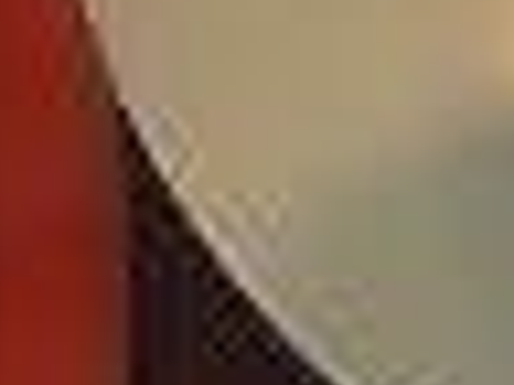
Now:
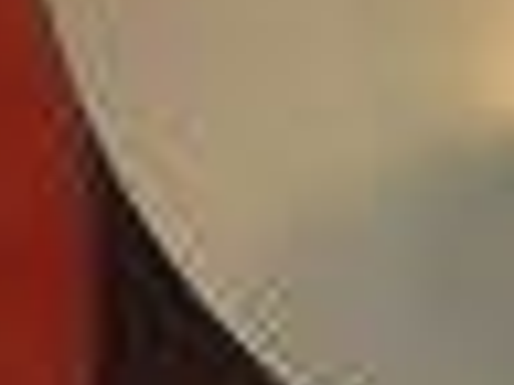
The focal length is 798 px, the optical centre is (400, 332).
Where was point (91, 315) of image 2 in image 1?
[124, 305]
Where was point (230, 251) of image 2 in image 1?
[269, 239]
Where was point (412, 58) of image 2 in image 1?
[458, 38]
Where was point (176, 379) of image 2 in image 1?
[209, 369]
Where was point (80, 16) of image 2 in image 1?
out of view
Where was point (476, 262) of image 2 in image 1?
out of view
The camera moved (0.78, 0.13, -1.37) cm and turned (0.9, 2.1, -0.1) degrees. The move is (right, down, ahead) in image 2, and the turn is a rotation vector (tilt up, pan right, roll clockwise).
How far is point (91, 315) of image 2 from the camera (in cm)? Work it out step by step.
Same point in image 1: (124, 305)
Lens distortion: too large to triangulate
Depth by eye: about 116.4 cm
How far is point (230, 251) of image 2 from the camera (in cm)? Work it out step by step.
Same point in image 1: (269, 239)
Lens distortion: small
Corrected for the turn = (269, 239) rotated by (-0.9, -2.1, 0.1) degrees = (239, 251)
Disparity in x = 239 - 230 = 9 px, too small to triangulate
Depth by eye: about 39.6 cm
